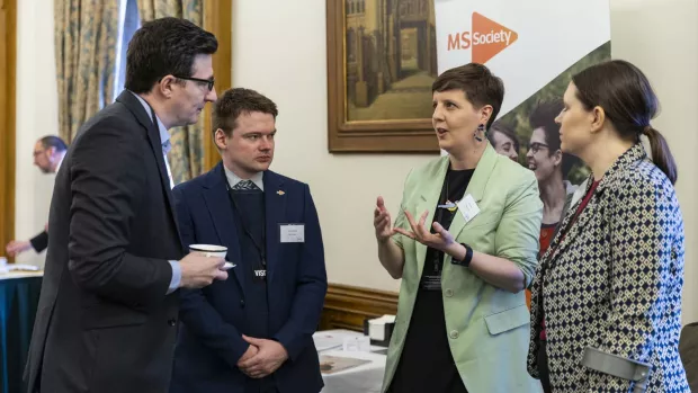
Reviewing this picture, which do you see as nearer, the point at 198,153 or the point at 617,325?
the point at 617,325

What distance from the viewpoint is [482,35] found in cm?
346

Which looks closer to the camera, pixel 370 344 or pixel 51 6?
pixel 370 344

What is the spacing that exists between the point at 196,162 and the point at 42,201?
2497mm

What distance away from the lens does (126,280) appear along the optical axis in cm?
200

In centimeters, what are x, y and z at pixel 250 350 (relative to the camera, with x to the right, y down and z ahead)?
(-30, 47, 264)

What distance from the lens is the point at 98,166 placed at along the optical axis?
1.98 m

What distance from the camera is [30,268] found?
5.37 m

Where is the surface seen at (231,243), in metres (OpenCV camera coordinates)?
(-0.37, 0.15, 2.71)

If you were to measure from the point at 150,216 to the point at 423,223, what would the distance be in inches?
29.8

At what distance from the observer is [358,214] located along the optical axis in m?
4.53

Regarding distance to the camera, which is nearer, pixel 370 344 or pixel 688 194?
pixel 688 194

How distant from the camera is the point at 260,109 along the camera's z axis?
2.88m

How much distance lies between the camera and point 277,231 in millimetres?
2785

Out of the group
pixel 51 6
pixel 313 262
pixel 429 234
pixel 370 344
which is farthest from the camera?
pixel 51 6

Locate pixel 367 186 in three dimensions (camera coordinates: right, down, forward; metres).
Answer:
(0.10, -0.05, 4.45)

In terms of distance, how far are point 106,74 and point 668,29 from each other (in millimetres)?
4572

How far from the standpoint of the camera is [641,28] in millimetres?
3277

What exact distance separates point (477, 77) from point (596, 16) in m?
0.73

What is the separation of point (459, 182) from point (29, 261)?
572cm

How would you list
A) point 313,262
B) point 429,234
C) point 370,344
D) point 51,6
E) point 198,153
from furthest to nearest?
point 51,6, point 198,153, point 370,344, point 313,262, point 429,234

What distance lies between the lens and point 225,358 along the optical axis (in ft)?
8.61

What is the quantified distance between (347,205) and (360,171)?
0.22 m
